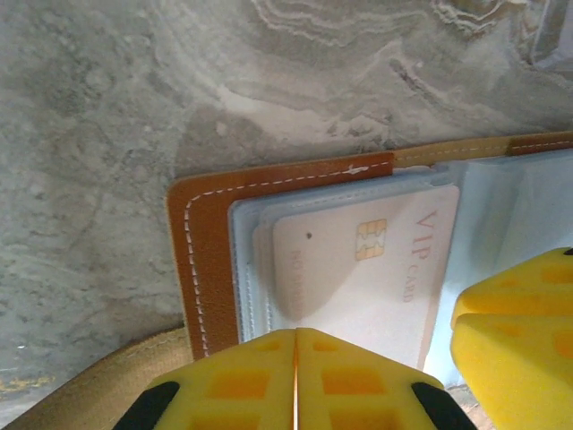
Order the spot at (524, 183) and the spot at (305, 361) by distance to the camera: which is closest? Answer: The spot at (305, 361).
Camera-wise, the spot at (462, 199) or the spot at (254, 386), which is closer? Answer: The spot at (254, 386).
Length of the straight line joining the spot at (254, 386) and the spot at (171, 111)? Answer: 56mm.
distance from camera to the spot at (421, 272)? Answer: 105mm.
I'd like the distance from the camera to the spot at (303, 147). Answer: 86mm.
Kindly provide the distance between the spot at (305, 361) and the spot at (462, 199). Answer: 67mm.
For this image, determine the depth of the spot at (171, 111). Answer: 70mm.
